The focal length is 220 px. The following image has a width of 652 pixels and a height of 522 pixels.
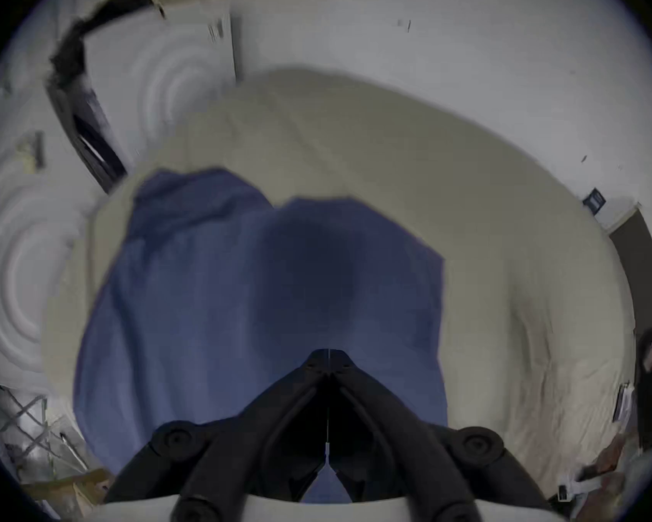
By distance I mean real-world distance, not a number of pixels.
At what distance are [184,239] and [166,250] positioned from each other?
0.091 ft

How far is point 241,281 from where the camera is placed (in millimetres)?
227

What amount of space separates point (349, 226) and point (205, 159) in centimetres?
26.5

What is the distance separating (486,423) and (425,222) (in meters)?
0.287

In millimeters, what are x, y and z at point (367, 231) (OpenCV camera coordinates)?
(51, -37, 265)

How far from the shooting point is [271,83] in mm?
483

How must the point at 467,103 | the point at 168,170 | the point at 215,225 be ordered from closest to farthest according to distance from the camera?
the point at 215,225 < the point at 168,170 < the point at 467,103

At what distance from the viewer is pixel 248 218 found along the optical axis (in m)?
0.257

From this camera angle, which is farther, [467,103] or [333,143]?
[467,103]

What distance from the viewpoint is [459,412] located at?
0.177m

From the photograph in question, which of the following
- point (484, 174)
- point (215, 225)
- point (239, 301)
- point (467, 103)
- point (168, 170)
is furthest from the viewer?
point (467, 103)

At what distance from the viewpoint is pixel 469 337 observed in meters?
0.217

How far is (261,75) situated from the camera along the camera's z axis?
0.521 meters

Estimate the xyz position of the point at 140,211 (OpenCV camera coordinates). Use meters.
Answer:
(-0.270, -0.072, 0.238)

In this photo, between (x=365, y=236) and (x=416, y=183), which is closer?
(x=365, y=236)

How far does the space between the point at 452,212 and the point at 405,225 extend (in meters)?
0.102

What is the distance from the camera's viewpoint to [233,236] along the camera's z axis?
248 millimetres

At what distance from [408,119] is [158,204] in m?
0.561

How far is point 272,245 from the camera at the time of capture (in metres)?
0.246

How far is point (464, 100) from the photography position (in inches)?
21.93

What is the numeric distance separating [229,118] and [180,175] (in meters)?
0.195

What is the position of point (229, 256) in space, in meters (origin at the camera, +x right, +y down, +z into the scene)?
(-0.111, -0.005, 0.238)

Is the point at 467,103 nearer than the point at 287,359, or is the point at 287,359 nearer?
the point at 287,359
